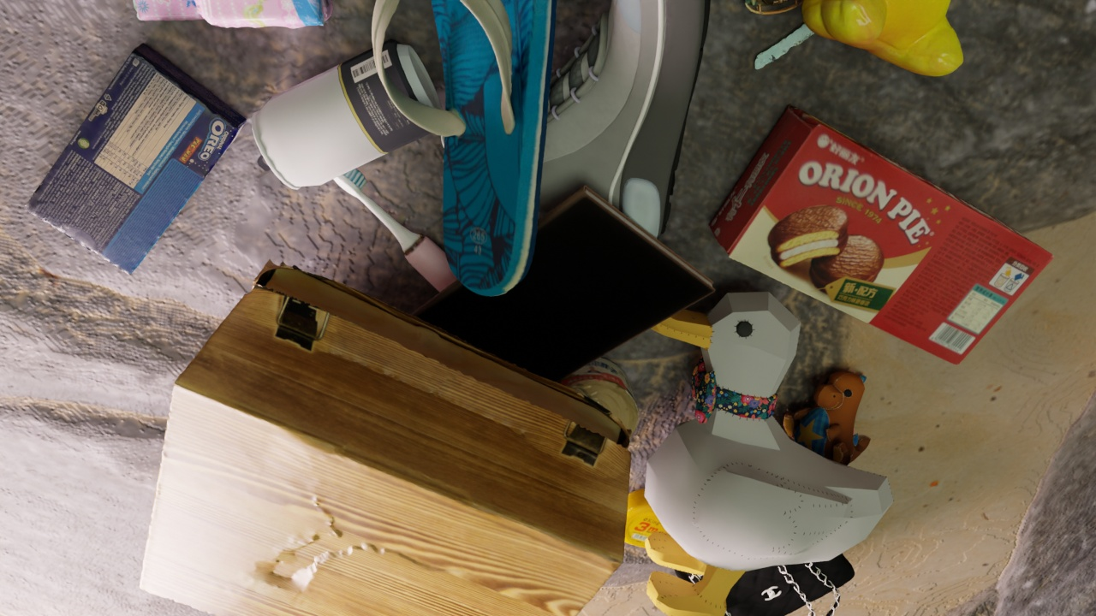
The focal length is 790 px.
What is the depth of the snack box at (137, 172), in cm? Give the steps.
Opposite edges: (194, 78), (80, 242)
Actual span ≈ 14.0 cm
Apparent span = sqrt((194 - 80)^2 + (242 - 78)^2) = 200 px
Distance = focal length * actual span / apparent span = 790 * 14.0 / 200 = 55.3 cm
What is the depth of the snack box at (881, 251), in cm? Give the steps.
Opposite edges: (744, 169), (1003, 316)
Actual span ≈ 23.2 cm
Apparent span = sqrt((1003 - 744)^2 + (316 - 169)^2) = 298 px
Distance = focal length * actual span / apparent span = 790 * 23.2 / 298 = 61.5 cm
